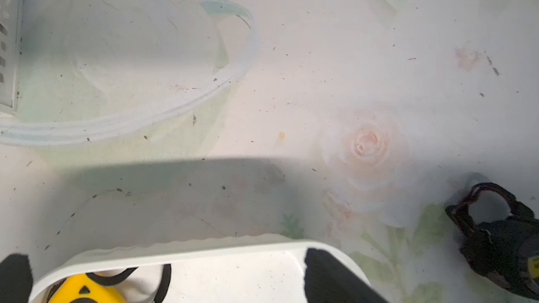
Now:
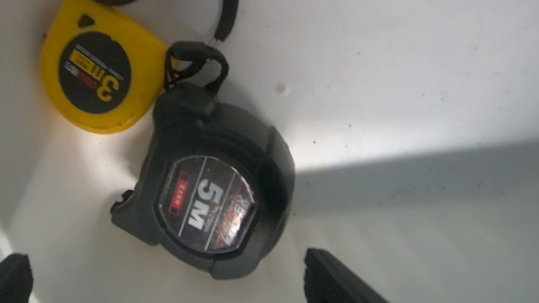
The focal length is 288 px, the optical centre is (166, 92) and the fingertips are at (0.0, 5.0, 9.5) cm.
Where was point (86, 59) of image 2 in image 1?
out of view
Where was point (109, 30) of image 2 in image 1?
[98, 298]
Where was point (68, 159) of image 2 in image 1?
out of view
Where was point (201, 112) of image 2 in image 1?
out of view
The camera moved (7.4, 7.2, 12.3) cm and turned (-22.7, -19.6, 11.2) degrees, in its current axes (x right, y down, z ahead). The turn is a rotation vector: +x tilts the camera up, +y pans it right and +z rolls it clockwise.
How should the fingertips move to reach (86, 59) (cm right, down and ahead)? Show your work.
Match in image 1: out of view, so can't triangulate
Estimated depth ≈ 12.8 cm
Right of the camera = (x - centre x) · depth / focal length = (86 - 166) · 12.8 / 288 = -3.6 cm
Down from the camera = (y - centre y) · depth / focal length = (59 - 92) · 12.8 / 288 = -1.5 cm
From the fingertips = (right, down, depth) - fingertips = (-3.6, -1.5, 12.8) - (0.0, 5.0, 9.5) = (-3.6, -6.5, 3.3) cm
Would closing now pinch that exact spot? no
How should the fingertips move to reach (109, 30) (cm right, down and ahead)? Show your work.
Match in image 1: (98, 298)
Lens distortion: small, but non-square pixels can throw off triangulation
Estimated depth ≈ 12.5 cm
Right of the camera ≈ -2.5 cm
Down from the camera ≈ -2.5 cm
From the fingertips = (right, down, depth) - fingertips = (-2.5, -2.5, 12.5) - (0.0, 5.0, 9.5) = (-2.5, -7.5, 3.0) cm
Would closing now pinch that exact spot? no
